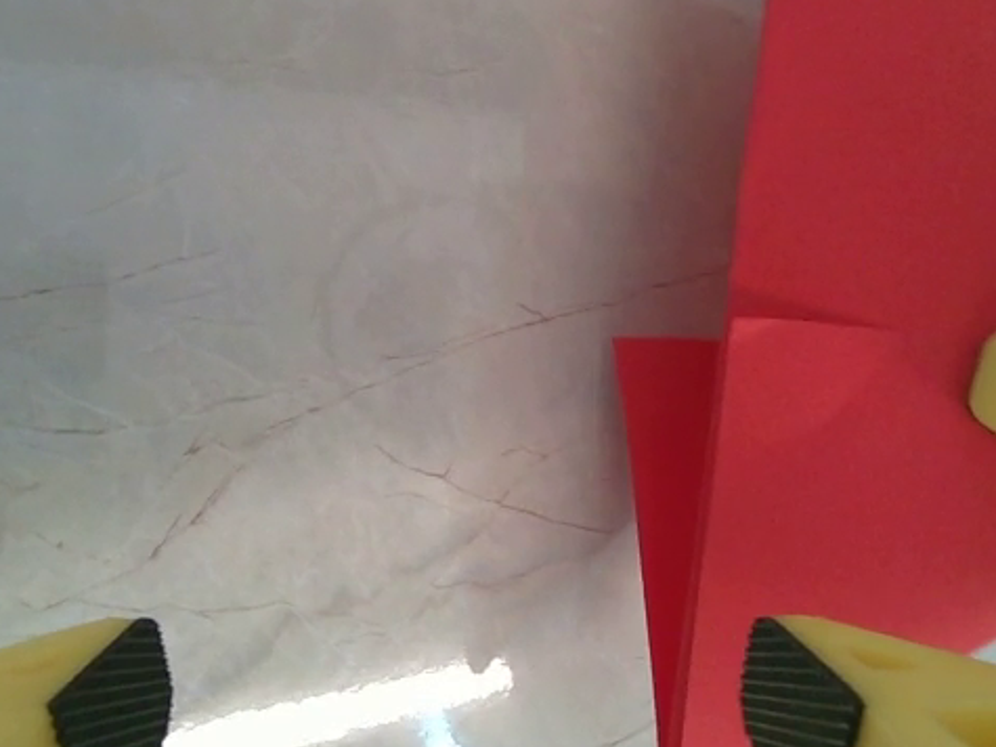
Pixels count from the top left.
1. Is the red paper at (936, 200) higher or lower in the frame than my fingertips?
In the frame, the red paper at (936, 200) appears higher than the fingertips.
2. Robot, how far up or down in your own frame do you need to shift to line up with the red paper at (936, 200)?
You need 3.4 cm up.
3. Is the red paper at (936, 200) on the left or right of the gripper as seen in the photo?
Going by the photo, right.
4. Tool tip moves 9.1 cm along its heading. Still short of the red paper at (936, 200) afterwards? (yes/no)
no
